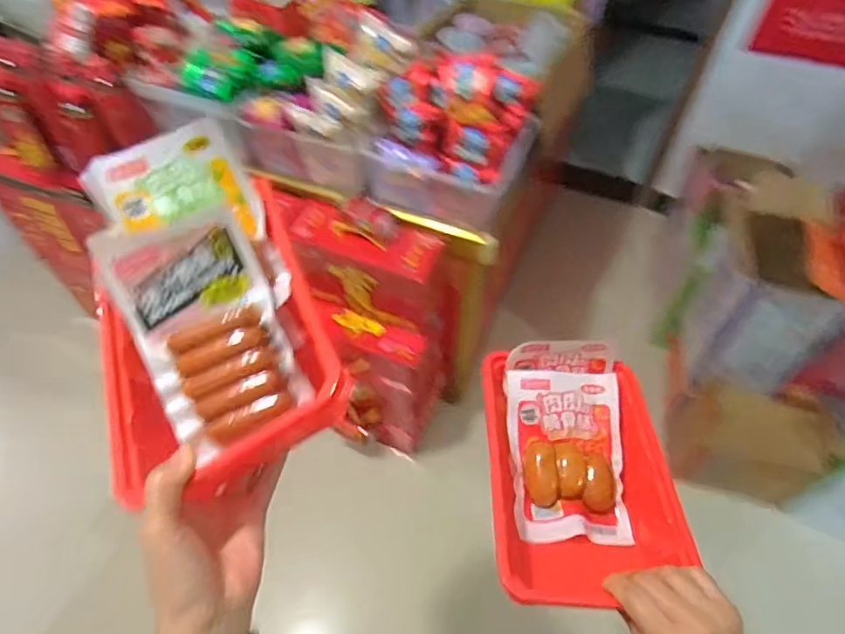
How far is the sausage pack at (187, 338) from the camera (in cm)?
35.7
